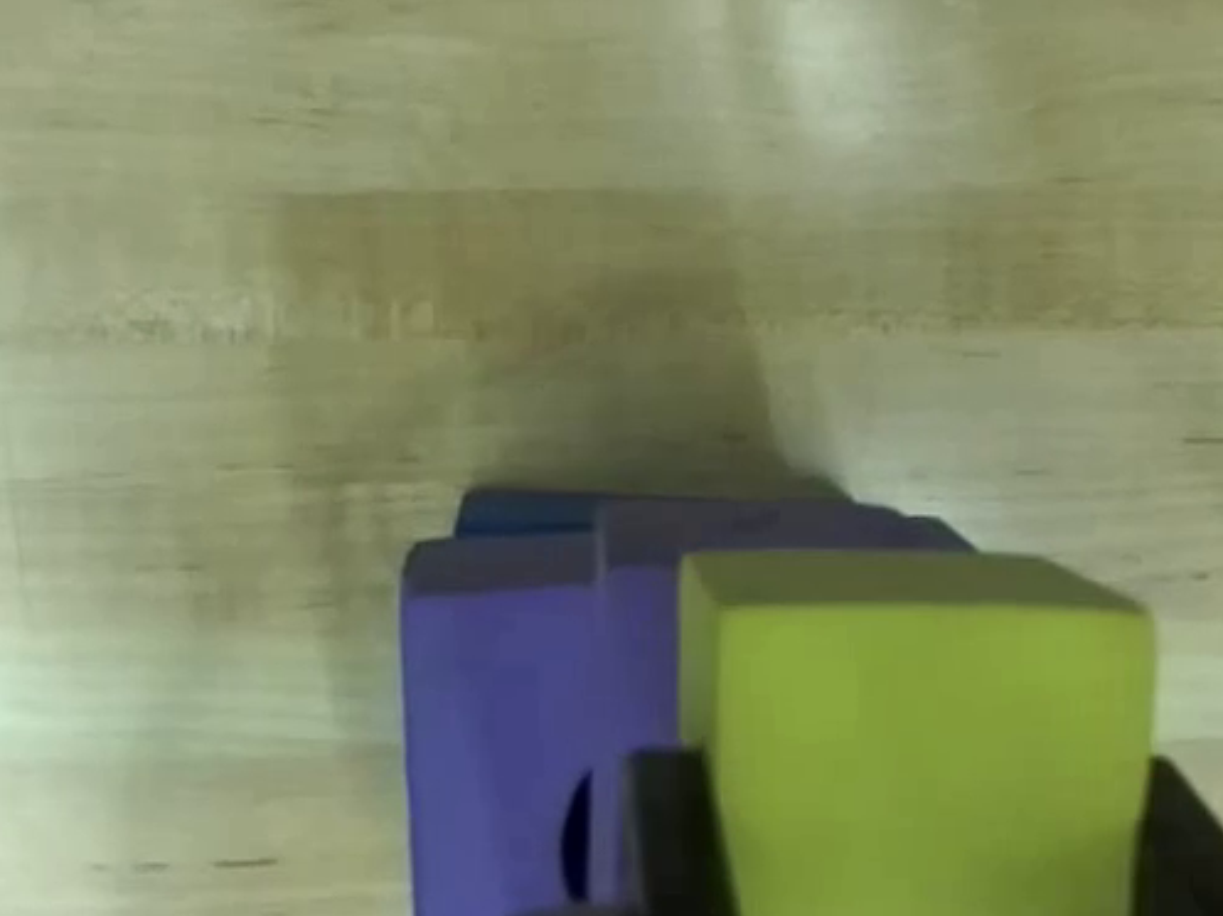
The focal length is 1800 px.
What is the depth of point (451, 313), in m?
0.327
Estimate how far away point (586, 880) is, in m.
0.234
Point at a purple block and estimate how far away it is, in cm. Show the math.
Location: (490, 589)
Edge pixels: (407, 770), (589, 763)
Span in the image = √((589 − 407)² + (770 − 763)²) = 182 px
Actual span ≈ 2.3 cm
Depth = focal length × actual span / span in the image = 1800 × 2.3 / 182 = 22.7 cm
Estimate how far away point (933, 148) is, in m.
0.322
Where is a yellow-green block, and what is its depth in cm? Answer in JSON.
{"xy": [916, 683], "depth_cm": 15.4}
